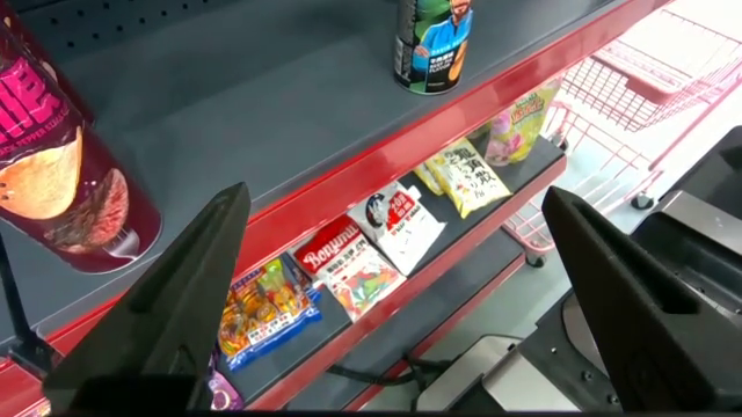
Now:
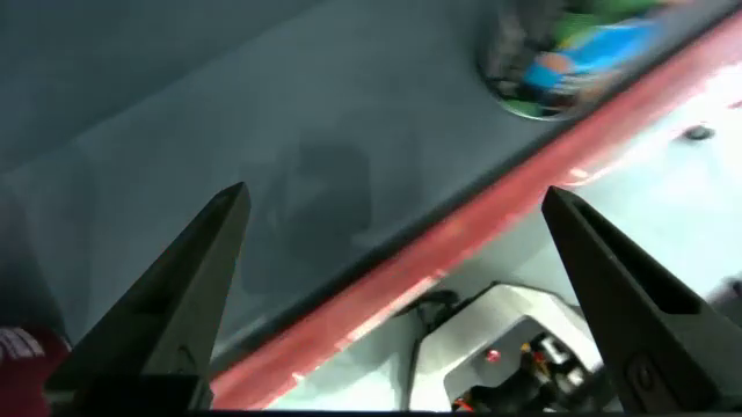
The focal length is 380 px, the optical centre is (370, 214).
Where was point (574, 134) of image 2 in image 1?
[452, 100]
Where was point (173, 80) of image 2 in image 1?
[219, 91]
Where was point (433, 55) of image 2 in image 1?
[369, 72]
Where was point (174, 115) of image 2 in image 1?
[219, 106]
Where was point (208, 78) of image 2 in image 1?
[239, 89]
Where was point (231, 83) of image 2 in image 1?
[253, 91]
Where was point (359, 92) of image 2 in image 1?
[327, 90]
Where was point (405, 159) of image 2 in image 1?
[354, 116]
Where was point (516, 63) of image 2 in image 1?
[406, 59]
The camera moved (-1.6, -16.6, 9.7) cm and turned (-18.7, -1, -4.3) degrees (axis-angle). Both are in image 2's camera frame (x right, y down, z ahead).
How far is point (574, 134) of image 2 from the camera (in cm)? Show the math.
Same point in image 1: (452, 100)
Lens distortion: small
With the camera's turn undone = (452, 100) rotated by (18.7, 1, 4.3) degrees = (489, -48)
Shift in y = -48 - 134 = -182 px
Pixels from centre = -48 - 214 = -262 px
Depth = (focal length * move down - pixels from centre * move ahead) / shift = (380 * (-16.6) - (-262) * 9.7) / (-182) = (-6308 - (-2541.4)) / (-182) = -3766.6 / (-182) = 20.7 cm
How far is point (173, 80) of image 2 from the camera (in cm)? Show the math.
Same point in image 1: (219, 91)
Lens distortion: small
With the camera's turn undone = (219, 91) rotated by (18.7, 1, 4.3) degrees = (215, -81)
Shift in y = -81 - 80 = -161 px
Pixels from centre = -81 - 214 = -295 px
Depth = (focal length * move down - pixels from centre * move ahead) / shift = (380 * (-16.6) - (-295) * 9.7) / (-161) = (-6308 - (-2861.5)) / (-161) = -3446.5 / (-161) = 21.4 cm
